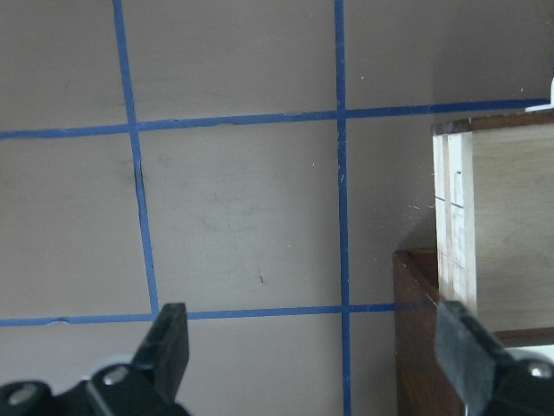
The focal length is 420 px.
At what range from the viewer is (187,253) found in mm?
509

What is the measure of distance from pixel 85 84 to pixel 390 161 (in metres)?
0.357

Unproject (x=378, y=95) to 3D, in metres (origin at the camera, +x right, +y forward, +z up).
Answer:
(0.113, 0.463, 0.126)

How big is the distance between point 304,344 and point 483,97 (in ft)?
1.183

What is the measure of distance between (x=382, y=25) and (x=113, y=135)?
1.063 feet

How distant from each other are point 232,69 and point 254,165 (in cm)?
11.0

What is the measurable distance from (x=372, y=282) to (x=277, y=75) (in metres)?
0.269

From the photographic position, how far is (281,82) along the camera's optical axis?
0.463 meters

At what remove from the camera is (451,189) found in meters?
0.332

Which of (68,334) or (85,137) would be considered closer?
(85,137)

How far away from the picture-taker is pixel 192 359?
0.539m

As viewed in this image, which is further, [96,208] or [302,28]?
[96,208]

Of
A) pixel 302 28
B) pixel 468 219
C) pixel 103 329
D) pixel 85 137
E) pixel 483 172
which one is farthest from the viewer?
pixel 103 329

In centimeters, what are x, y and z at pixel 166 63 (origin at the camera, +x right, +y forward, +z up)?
(-12.3, 46.2, 16.0)

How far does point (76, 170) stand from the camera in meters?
0.491

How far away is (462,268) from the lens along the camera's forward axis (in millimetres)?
329

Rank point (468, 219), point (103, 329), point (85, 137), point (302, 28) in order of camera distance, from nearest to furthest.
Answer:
point (468, 219) < point (302, 28) < point (85, 137) < point (103, 329)

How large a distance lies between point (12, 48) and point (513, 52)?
553 millimetres

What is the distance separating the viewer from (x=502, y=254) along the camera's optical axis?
0.365 meters

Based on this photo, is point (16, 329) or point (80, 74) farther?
point (16, 329)

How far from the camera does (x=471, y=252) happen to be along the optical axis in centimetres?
32.0

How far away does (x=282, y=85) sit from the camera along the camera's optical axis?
46.4cm

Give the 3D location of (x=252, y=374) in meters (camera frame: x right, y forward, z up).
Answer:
(-0.032, 0.541, -0.215)
